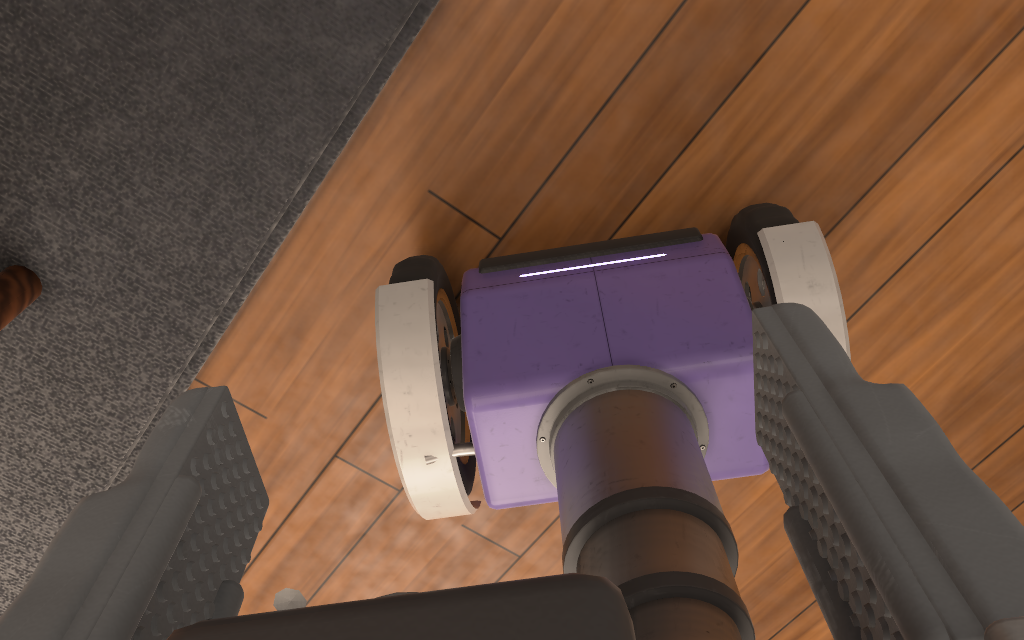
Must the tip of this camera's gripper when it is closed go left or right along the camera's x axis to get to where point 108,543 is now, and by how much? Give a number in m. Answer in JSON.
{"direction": "left", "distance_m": 0.053}

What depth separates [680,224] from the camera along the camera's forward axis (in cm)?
124.0

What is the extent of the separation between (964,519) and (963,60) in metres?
1.243

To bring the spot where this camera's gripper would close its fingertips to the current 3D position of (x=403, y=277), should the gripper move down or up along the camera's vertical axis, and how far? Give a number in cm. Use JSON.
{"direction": "up", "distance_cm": 7.0}

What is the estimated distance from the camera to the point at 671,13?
1.106m

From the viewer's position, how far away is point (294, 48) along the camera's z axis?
1.092 m

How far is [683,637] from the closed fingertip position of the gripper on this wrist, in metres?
0.543

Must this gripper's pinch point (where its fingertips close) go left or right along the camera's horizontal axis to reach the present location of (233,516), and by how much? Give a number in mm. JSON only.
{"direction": "left", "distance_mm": 46}

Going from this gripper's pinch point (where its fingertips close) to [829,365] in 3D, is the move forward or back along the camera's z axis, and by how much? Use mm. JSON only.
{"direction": "back", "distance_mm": 30}

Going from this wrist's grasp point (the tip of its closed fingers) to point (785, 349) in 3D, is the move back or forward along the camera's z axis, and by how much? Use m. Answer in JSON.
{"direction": "back", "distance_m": 0.023}

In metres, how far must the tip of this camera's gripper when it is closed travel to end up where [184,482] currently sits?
0.056

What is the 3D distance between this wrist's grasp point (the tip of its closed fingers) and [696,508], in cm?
63.6

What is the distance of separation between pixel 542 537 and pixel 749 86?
840 millimetres

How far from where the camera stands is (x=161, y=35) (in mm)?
1083

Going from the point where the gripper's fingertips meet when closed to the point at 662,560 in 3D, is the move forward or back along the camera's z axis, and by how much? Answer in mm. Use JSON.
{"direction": "forward", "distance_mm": 536}

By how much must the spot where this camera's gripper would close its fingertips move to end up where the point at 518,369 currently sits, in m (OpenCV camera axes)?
(0.010, 0.039, 0.797)

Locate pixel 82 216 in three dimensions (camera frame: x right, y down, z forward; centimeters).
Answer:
(-61.0, -14.7, 119.2)

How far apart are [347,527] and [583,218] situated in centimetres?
70.1

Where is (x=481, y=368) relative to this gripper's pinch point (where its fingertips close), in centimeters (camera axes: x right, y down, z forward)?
(-3.2, 3.9, 80.6)

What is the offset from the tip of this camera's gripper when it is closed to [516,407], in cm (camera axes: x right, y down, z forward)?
(0.8, 8.1, 78.6)
